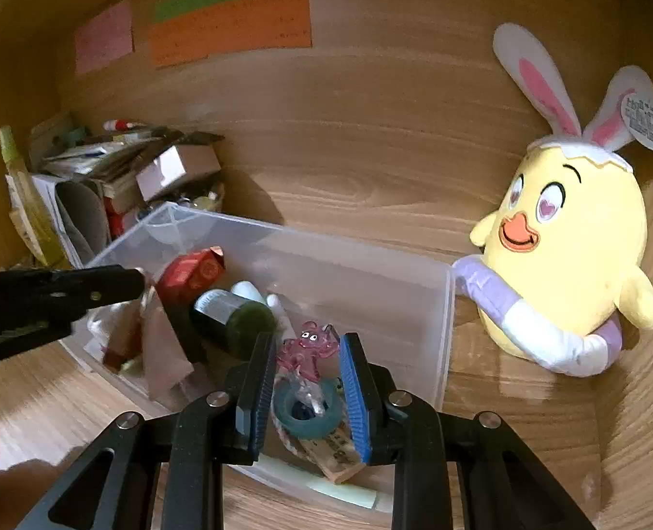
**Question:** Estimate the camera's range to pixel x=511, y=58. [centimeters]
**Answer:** 17.1 centimeters.

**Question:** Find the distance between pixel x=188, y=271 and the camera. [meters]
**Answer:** 0.226 meters.

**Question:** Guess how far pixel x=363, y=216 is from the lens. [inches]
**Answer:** 12.9 inches.

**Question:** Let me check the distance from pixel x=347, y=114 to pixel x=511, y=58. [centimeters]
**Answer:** 16.9 centimeters.

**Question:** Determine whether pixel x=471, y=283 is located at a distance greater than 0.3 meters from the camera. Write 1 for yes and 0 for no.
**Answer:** 0

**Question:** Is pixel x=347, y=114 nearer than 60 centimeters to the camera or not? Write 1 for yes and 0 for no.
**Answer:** 1

